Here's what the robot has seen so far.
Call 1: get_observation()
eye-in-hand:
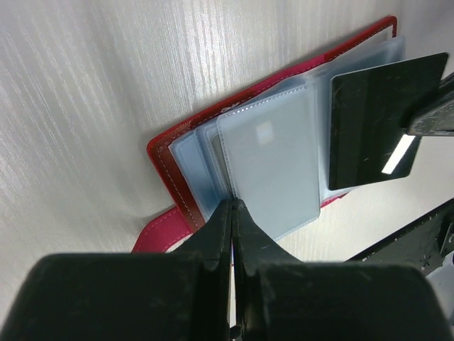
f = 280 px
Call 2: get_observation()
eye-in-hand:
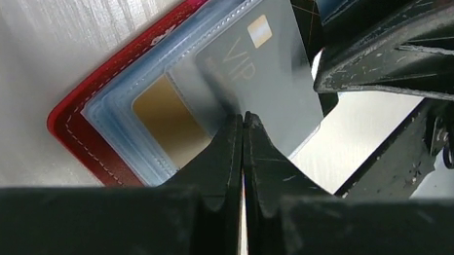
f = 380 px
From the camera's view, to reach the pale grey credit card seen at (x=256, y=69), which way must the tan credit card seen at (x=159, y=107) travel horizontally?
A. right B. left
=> A.
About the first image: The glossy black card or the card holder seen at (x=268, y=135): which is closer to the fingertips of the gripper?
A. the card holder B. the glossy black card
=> A.
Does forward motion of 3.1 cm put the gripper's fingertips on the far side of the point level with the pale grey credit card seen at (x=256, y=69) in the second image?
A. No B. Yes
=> B.
